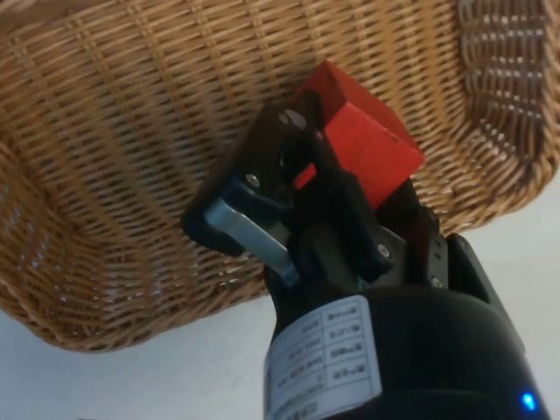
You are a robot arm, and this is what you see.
1. How much is the distance from the spot at (213, 94) to the spot at (62, 111)?
[A] 28 millimetres
[B] 74 millimetres
[C] 17 millimetres
[D] 45 millimetres
B
2. Find the real distance, not the image one, between the spot at (75, 80) and the spot at (369, 310).
[A] 202 millimetres
[B] 631 millimetres
[C] 357 millimetres
A
3. how far away is the spot at (213, 94) from the camera in this shot
[A] 154 millimetres
[B] 274 millimetres
B
4. What's the distance from my viewpoint to the spot at (402, 361)?
[A] 64 millimetres
[B] 106 millimetres
[C] 285 millimetres
[D] 173 millimetres
B
5. What is the distance between the camera and the spot at (75, 80)?
[A] 549 millimetres
[B] 175 millimetres
[C] 375 millimetres
[D] 256 millimetres
D
6. Need the farther of the spot at (369, 310) and the spot at (320, 52) from the camera.
[A] the spot at (320, 52)
[B] the spot at (369, 310)
A
7. Distance of the spot at (402, 361) relative to the spot at (320, 52)?
[A] 127 millimetres
[B] 203 millimetres
B
